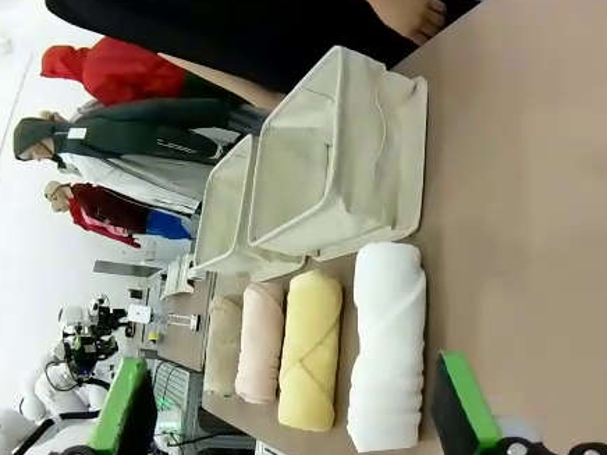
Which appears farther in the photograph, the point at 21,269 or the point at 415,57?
the point at 21,269

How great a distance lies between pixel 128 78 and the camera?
2337 millimetres

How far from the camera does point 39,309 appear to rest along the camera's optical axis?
4.474 meters

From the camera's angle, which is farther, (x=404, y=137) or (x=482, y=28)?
(x=404, y=137)

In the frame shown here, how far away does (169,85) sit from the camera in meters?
2.397

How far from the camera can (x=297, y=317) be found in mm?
696

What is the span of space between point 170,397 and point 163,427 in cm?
25.2

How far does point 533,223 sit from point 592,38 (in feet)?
0.619

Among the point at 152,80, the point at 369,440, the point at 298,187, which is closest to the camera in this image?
the point at 369,440

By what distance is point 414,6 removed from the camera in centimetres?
65.2

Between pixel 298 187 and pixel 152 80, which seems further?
pixel 152 80

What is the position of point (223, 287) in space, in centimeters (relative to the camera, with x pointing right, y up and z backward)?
(-20.8, -15.6, -130.0)

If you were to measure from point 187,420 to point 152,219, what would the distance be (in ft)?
6.640

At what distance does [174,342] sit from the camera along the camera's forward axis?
241.1cm

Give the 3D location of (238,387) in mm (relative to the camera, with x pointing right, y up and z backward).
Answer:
(-114, -281, -855)

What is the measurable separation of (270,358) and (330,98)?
44.5cm

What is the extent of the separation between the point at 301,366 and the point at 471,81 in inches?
16.84

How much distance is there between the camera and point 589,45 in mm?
404

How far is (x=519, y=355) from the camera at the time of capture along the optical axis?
1.378 feet

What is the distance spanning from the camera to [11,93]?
484.4 cm

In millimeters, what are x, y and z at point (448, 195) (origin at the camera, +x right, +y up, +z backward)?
(166, 37, -562)

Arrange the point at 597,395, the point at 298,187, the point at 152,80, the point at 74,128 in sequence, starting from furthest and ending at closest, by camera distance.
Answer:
the point at 152,80 > the point at 74,128 > the point at 298,187 > the point at 597,395

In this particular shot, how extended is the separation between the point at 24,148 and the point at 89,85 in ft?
1.528
